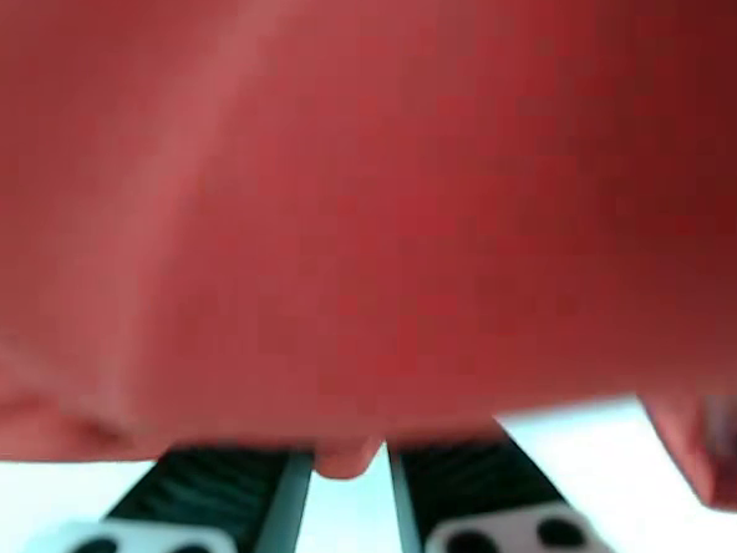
Operator: How far do you reckon point (197,546) is from point (209,515), in inches?
Robot: 0.3
Operator: How far do you reckon point (229,485) is from point (128,524), in inches?
Robot: 0.6
Operator: How far do you reckon point (240,463) is from point (550,516), in inches?
Robot: 1.9
